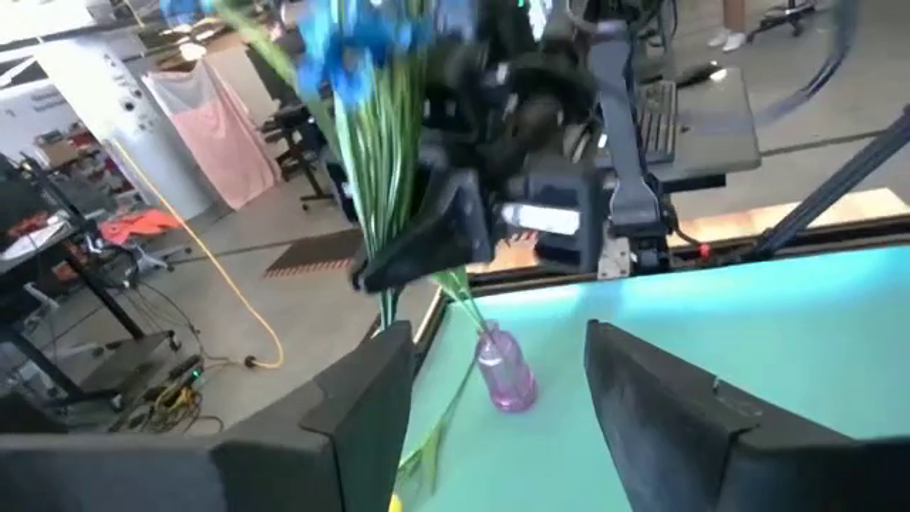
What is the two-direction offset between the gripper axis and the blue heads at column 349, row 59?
5.4 cm left and 6.8 cm up
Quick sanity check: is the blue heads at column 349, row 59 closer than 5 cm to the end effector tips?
no
